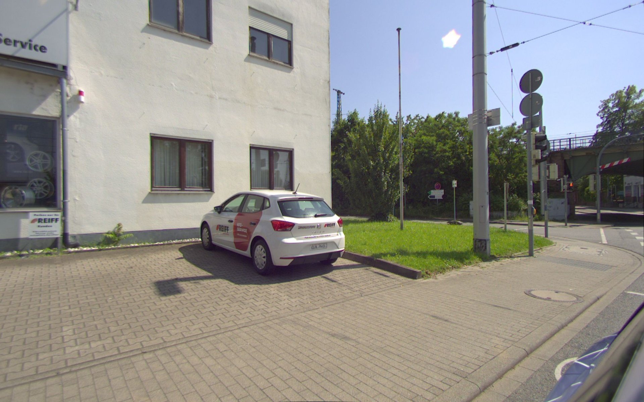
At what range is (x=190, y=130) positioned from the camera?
9317 mm

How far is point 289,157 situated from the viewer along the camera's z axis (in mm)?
11535

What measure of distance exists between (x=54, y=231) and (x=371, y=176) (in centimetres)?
1266

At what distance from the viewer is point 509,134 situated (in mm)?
26636

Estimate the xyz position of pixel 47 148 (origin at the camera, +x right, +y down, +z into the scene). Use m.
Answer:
(-6.07, -1.06, 7.48)

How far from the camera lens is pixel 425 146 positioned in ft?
97.0

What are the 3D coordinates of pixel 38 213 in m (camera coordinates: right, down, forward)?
(-5.69, 0.33, 6.78)

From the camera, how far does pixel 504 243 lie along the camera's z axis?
9309mm

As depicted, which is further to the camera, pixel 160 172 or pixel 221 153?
pixel 221 153

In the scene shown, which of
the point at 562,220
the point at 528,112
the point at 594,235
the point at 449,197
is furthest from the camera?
the point at 449,197

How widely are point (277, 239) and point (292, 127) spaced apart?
6589mm

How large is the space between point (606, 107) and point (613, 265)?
79.6m

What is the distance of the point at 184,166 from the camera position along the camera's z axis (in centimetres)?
928

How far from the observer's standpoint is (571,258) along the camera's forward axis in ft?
27.5

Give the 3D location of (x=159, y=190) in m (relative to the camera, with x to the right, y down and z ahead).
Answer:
(-4.20, -0.16, 8.83)

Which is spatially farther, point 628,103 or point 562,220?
point 628,103

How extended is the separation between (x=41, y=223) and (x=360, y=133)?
1394 centimetres

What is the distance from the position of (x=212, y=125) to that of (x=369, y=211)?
10.2 m

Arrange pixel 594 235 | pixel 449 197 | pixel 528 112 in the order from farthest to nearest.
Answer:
pixel 449 197
pixel 594 235
pixel 528 112

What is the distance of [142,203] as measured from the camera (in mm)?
8504

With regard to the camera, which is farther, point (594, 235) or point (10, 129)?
point (594, 235)

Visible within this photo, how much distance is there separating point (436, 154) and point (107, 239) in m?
25.8

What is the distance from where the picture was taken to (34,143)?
7648mm
